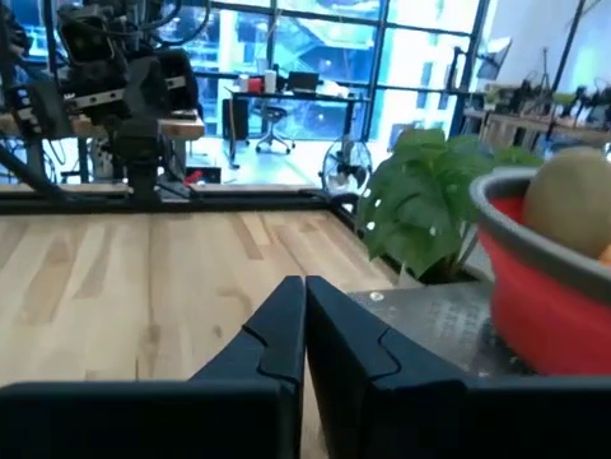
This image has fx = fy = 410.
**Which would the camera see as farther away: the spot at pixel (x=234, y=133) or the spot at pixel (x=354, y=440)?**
The spot at pixel (x=234, y=133), it's more distant.

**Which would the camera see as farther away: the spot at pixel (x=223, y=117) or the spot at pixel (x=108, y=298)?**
The spot at pixel (x=223, y=117), it's more distant.

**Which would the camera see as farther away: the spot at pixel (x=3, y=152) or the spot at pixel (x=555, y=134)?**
The spot at pixel (x=555, y=134), it's more distant.

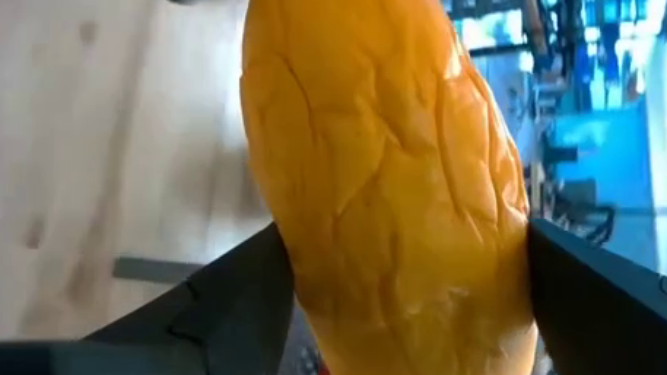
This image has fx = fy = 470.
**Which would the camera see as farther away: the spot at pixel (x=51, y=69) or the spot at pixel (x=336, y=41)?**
The spot at pixel (x=51, y=69), it's more distant.

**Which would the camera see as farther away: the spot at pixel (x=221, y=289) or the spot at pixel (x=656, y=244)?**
The spot at pixel (x=656, y=244), it's more distant.

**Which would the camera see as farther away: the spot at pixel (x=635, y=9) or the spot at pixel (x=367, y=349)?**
The spot at pixel (x=635, y=9), it's more distant.

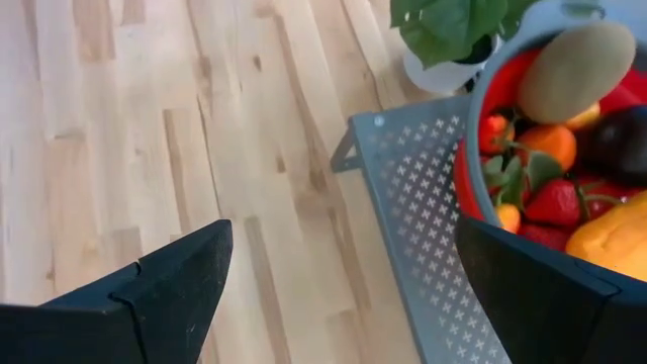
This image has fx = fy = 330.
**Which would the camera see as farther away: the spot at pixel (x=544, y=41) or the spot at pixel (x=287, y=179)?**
The spot at pixel (x=287, y=179), it's more distant.

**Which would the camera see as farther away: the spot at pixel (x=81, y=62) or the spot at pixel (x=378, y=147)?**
The spot at pixel (x=81, y=62), it's more distant.

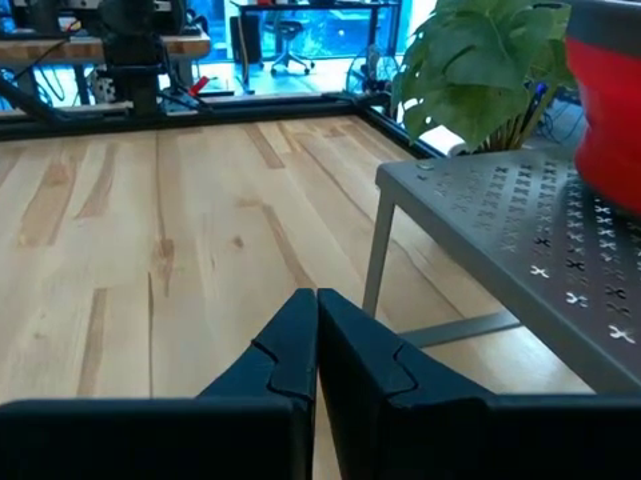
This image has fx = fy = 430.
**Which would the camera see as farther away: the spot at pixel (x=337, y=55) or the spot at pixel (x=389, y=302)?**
The spot at pixel (x=337, y=55), it's more distant.

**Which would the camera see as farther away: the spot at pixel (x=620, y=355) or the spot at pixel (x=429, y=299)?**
The spot at pixel (x=429, y=299), it's more distant.

